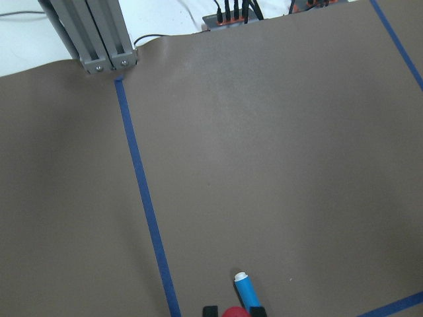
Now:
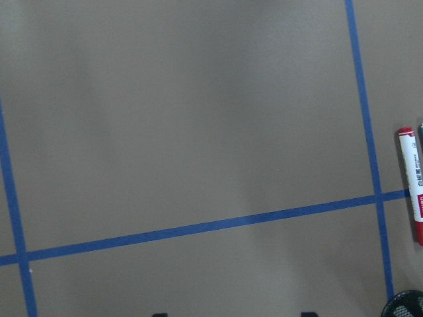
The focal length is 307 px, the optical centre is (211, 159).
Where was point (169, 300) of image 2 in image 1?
out of view
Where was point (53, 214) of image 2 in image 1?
out of view
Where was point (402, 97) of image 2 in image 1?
[210, 251]
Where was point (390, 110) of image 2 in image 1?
[198, 269]
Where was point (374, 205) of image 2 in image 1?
out of view
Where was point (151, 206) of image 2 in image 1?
out of view
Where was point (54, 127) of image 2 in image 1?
out of view
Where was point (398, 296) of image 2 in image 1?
out of view
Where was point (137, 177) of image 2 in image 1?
out of view
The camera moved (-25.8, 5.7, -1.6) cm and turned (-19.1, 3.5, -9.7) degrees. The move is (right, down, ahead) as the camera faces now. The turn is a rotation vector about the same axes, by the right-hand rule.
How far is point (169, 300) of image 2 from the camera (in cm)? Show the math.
In image 1: out of view, so can't triangulate
Estimated depth ~ 33.1 cm
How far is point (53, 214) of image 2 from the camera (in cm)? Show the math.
In image 1: out of view, so can't triangulate
Estimated depth ~ 31.4 cm
